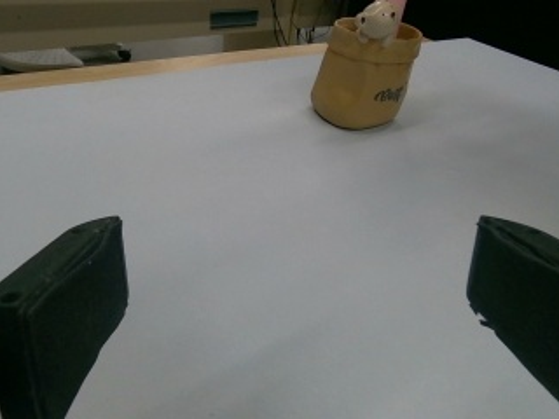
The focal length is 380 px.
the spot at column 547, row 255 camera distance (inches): 3.0
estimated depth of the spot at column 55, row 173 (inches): 9.5
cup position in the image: column 364, row 77
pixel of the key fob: not found
